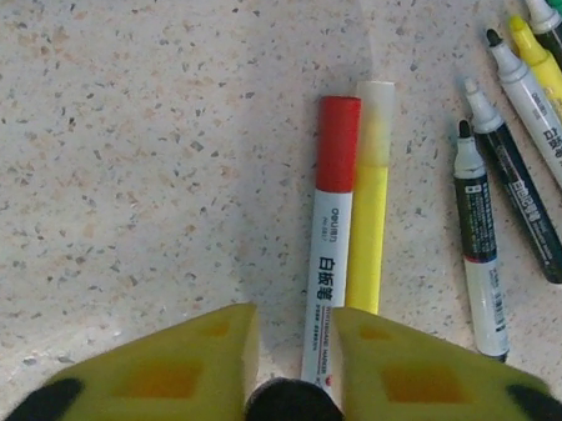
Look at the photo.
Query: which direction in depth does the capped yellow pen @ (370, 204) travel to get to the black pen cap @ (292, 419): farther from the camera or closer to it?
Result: closer
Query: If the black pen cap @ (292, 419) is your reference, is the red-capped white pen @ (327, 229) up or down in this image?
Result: up
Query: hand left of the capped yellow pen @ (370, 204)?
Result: Yes.
